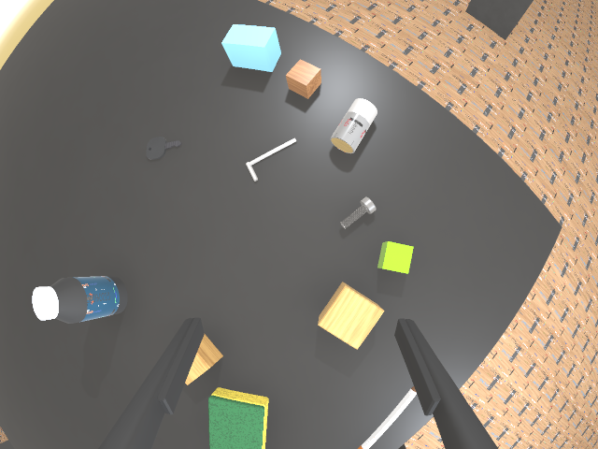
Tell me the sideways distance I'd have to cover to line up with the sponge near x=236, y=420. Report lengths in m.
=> 0.060 m to the left.
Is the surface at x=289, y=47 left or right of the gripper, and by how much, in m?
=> 0.013 m to the left.
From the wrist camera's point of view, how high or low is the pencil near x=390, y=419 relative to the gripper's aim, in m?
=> 0.200 m down.
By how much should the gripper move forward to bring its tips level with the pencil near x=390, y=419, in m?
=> Approx. 0.079 m.
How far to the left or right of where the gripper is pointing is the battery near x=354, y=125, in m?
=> 0.050 m to the right.
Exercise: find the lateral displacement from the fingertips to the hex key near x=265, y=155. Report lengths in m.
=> 0.034 m to the left.
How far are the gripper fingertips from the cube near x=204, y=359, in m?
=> Approx. 0.189 m.
